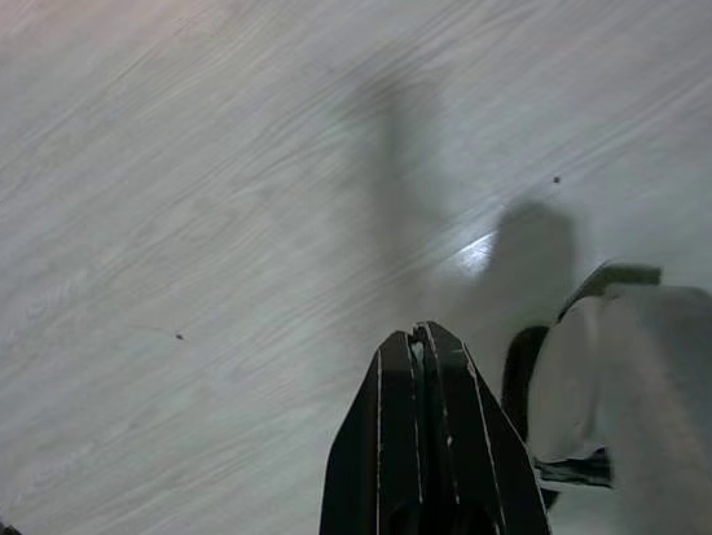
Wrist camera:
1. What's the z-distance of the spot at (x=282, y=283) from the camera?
about 60.6cm
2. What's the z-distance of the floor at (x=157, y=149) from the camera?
about 62.8cm
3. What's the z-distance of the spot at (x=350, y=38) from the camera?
about 57.3cm
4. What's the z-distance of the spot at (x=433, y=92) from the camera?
about 55.7cm
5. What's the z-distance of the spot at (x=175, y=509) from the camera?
about 71.3cm
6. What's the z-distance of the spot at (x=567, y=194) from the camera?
about 53.5cm
